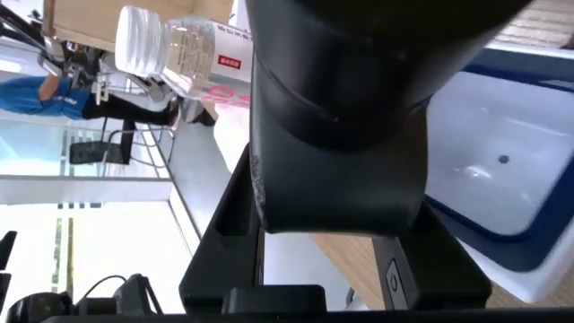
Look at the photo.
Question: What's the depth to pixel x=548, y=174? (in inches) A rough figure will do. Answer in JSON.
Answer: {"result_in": 5}

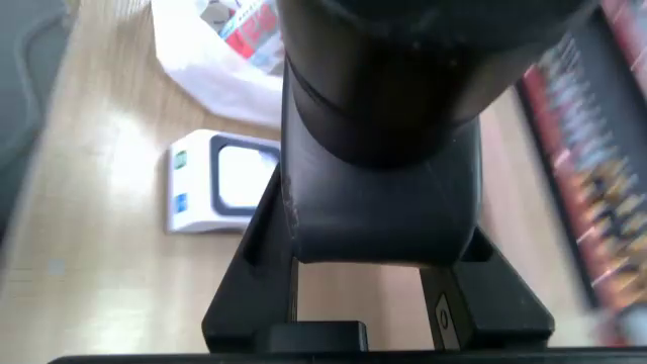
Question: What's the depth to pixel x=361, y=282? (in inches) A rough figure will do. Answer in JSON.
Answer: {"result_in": 21}

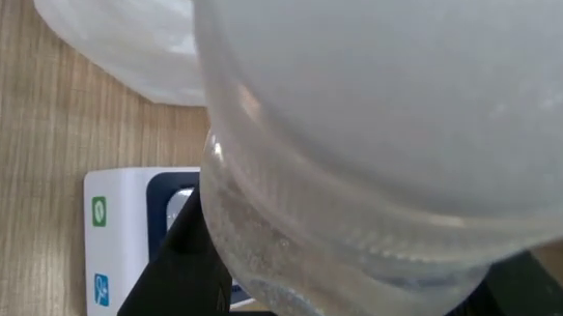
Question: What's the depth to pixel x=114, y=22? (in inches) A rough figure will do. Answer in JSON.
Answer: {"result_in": 7}

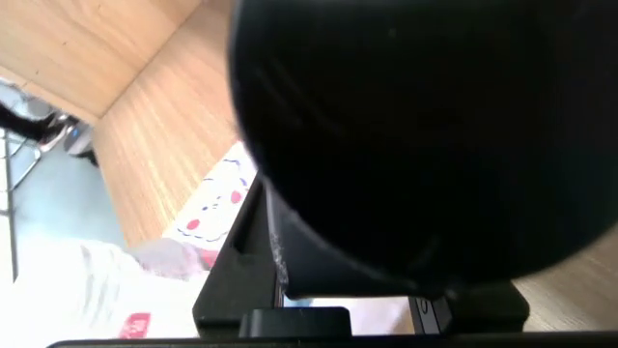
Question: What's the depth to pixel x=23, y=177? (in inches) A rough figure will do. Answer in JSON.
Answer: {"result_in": 92}

